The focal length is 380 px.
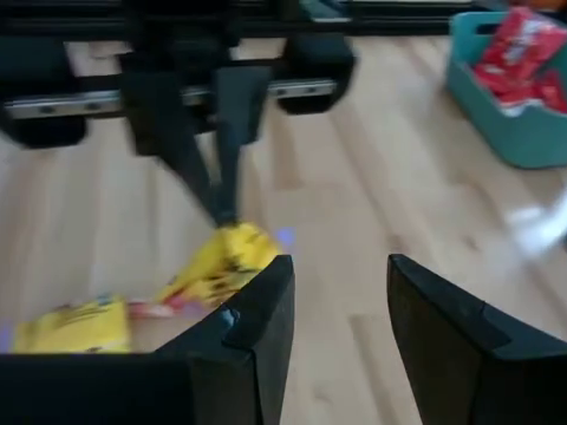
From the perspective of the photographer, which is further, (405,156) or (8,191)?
(405,156)

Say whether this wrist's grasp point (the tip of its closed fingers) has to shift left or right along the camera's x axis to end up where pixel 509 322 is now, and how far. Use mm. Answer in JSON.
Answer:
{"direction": "right", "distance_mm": 21}

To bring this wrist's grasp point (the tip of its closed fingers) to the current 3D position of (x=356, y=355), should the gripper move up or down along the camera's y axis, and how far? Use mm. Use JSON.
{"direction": "down", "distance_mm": 80}

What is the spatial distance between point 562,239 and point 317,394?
26.6 cm

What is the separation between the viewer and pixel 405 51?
52.7 cm

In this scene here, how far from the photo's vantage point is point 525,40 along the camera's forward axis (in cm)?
43.6

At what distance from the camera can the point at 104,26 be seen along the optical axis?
0.490 m

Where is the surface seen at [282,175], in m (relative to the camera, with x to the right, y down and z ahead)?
(0.000, -0.035, 0.364)

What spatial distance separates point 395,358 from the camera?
10.21 inches

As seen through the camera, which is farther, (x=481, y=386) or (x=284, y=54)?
(x=284, y=54)

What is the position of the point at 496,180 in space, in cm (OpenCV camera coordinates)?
(21.7, -3.3, 37.4)

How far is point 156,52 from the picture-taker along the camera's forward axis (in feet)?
0.656

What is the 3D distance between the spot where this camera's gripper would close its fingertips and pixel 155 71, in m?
0.148

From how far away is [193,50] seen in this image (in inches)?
7.94

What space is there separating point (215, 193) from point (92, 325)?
134 mm

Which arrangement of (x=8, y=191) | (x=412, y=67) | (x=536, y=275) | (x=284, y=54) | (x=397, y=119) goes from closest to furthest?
1. (x=284, y=54)
2. (x=536, y=275)
3. (x=8, y=191)
4. (x=397, y=119)
5. (x=412, y=67)

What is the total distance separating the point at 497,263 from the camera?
0.312 m

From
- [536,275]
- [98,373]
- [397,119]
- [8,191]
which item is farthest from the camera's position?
[397,119]

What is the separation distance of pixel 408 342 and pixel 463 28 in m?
0.476

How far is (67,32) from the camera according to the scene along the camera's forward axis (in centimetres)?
48.5

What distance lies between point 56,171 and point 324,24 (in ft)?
1.272

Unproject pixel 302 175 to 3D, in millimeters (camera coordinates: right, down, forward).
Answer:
(19, -35, 365)

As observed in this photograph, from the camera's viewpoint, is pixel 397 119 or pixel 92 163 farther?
pixel 397 119

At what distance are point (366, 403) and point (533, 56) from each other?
43.6cm

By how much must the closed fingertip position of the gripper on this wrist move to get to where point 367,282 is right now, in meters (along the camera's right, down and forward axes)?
(0.047, 0.036, 0.187)

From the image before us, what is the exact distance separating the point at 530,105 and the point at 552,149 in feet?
0.193

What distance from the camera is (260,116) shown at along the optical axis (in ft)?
0.706
